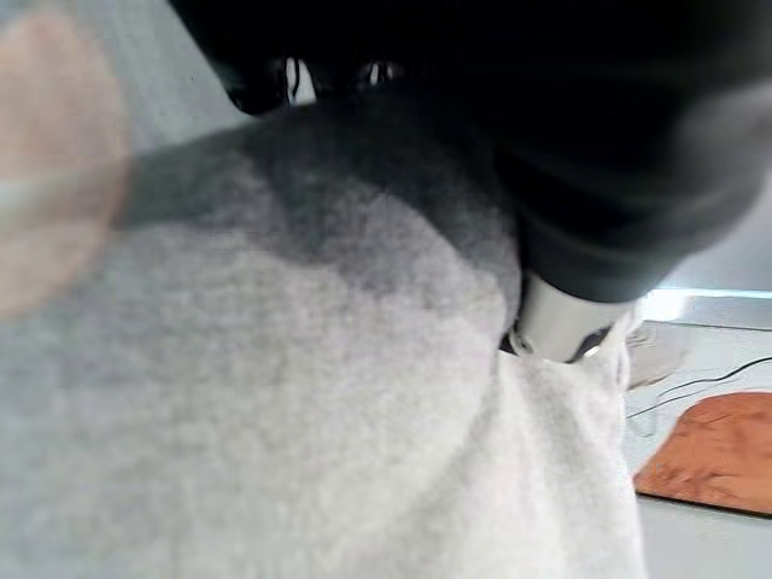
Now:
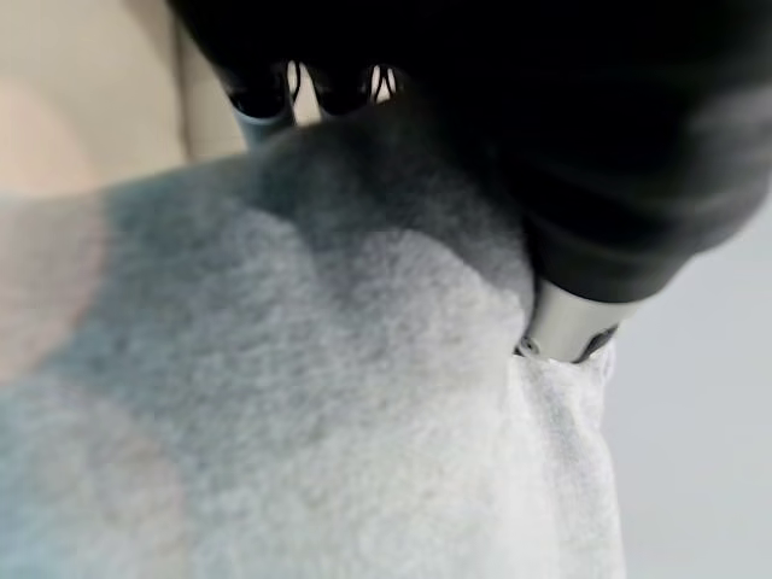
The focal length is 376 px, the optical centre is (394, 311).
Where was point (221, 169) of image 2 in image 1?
moved
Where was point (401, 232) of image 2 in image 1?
moved
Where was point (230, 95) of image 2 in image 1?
on the gripper
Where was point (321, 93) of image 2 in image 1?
on the gripper
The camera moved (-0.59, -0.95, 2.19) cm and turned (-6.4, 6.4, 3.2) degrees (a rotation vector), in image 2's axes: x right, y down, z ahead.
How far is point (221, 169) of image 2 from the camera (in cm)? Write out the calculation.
Same point in image 1: it moved, so can't triangulate
Depth by eye ≈ 6.8 cm
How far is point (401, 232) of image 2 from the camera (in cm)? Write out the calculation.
Same point in image 1: it moved, so can't triangulate
Depth by eye ≈ 7.2 cm
